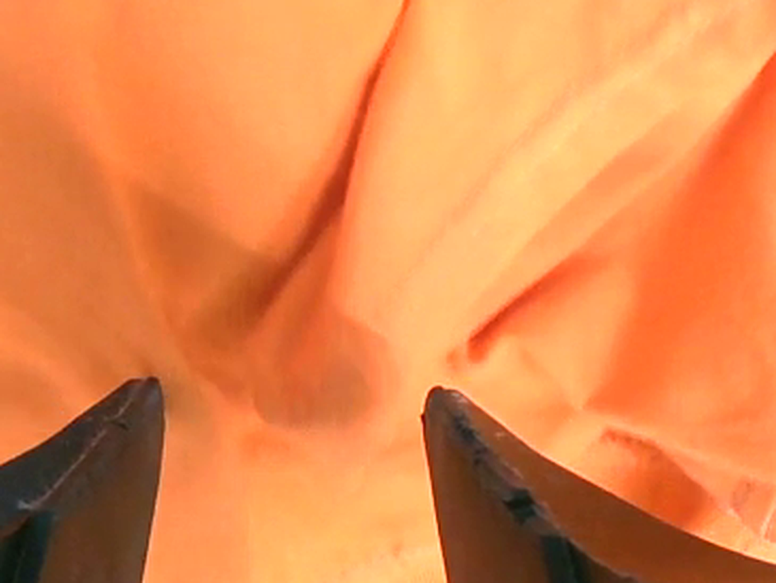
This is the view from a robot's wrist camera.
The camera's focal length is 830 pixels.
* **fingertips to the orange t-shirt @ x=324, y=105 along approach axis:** 45 millimetres
